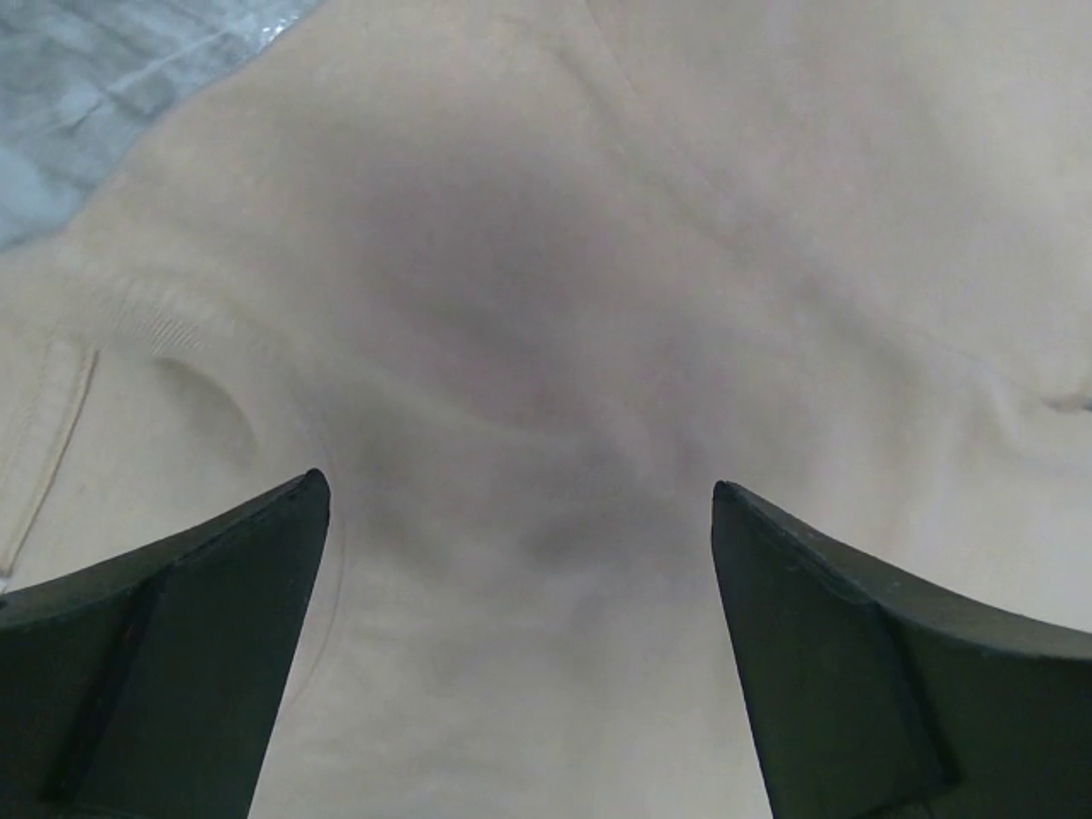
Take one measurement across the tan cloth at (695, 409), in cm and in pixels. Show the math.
Actual size ~ 29.1 cm
Opposite edges: (82, 409), (1080, 409)
Size in the image = 1080 - 82 = 998 px
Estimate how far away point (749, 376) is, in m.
0.190
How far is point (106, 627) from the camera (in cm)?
7.5
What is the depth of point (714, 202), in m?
0.172
